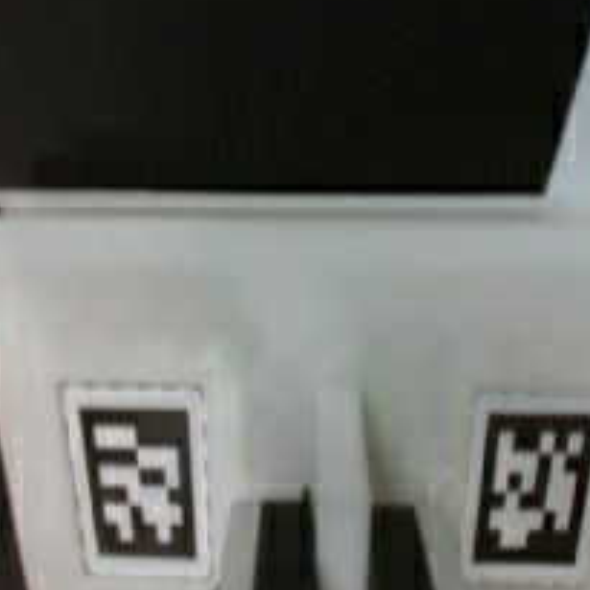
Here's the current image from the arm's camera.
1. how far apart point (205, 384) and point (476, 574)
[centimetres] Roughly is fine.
~7 cm
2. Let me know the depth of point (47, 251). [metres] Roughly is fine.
~0.10 m
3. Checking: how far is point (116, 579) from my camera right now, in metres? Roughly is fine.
~0.12 m
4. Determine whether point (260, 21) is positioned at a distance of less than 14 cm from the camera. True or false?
true
